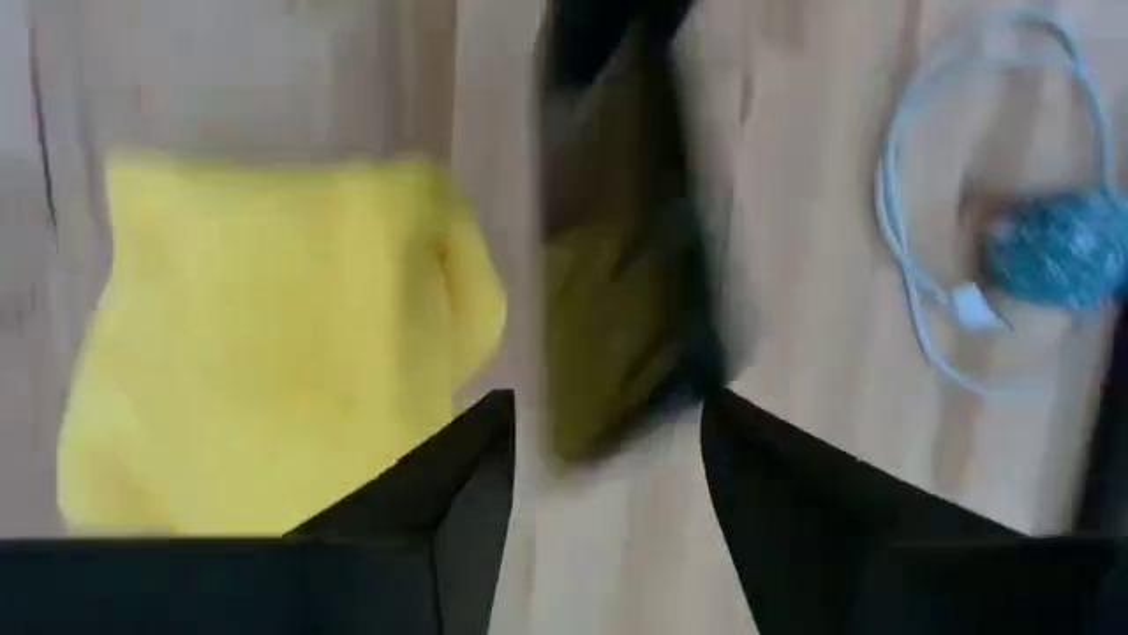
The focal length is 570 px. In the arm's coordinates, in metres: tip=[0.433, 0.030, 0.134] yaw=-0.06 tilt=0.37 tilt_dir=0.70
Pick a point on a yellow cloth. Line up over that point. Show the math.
Yellow cloth: at (295, 327)
Going straight down, the gripper lands at: (497, 327)
Error right in the picture ≈ -0.074 m
Error up in the picture ≈ 0.007 m
Picture right, in the arm's axes = (cos(yaw), sin(yaw)) = (cos(-0.06), sin(-0.06)) = (0.998, -0.060)
Picture up, in the arm's axes = (-sin(yaw), cos(yaw)) = (0.060, 0.998)
Move = error right × picture right + error up × picture up = -0.074 × (0.998, -0.060) + 0.007 × (0.060, 0.998) = (-0.073, 0.011) m
Goal = tip + move = (0.433, 0.030) + (-0.073, 0.011) = (0.360, 0.041) m
Distance to move = √((-0.073)² + 0.011²) = 0.074 m
Lined up to begin with (within 0.02 m)? 0.074 ≥ 0.02, so no
